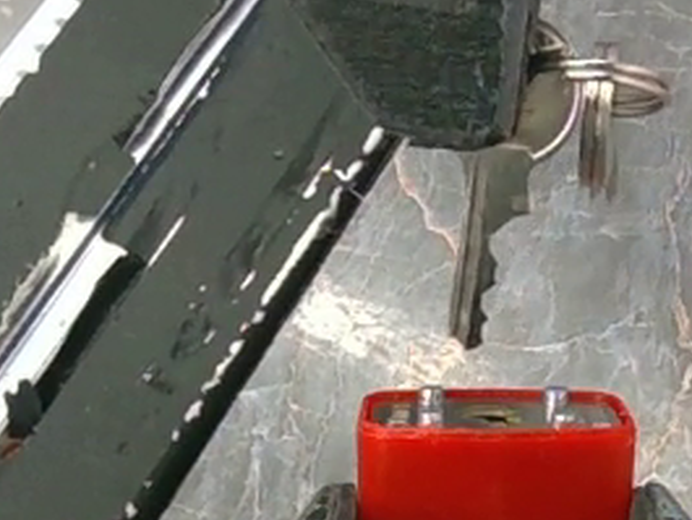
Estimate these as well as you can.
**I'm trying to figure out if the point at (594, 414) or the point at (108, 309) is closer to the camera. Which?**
When the point at (594, 414) and the point at (108, 309) are compared by distance to the camera, the closer is the point at (594, 414).

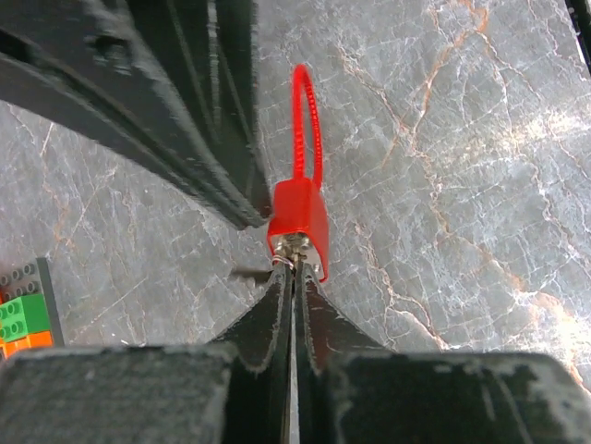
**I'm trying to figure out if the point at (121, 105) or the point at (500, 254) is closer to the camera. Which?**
When the point at (121, 105) and the point at (500, 254) are compared by distance to the camera, the closer is the point at (121, 105).

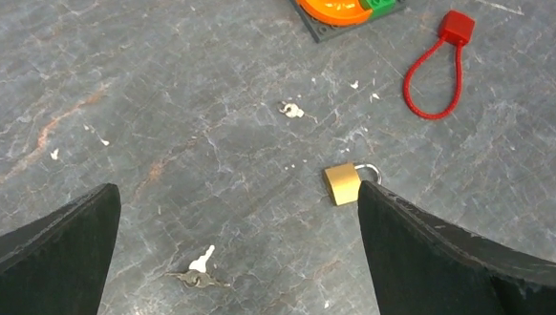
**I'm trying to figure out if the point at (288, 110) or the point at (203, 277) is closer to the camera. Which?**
When the point at (288, 110) and the point at (203, 277) are compared by distance to the camera, the closer is the point at (203, 277).

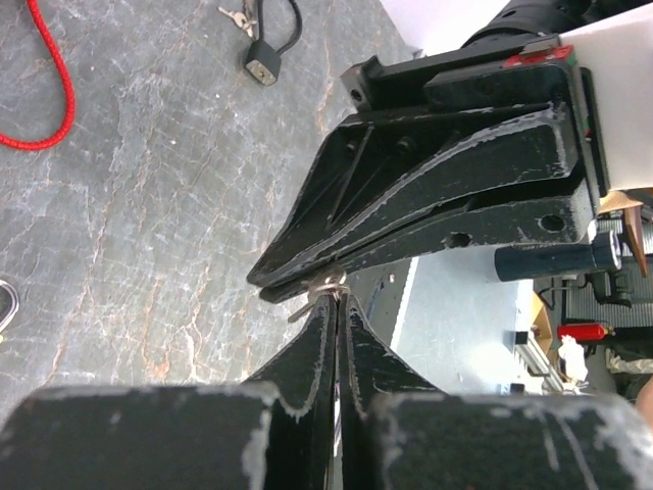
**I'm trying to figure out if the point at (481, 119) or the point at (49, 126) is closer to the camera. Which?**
When the point at (481, 119) and the point at (49, 126) are compared by distance to the camera, the closer is the point at (481, 119).

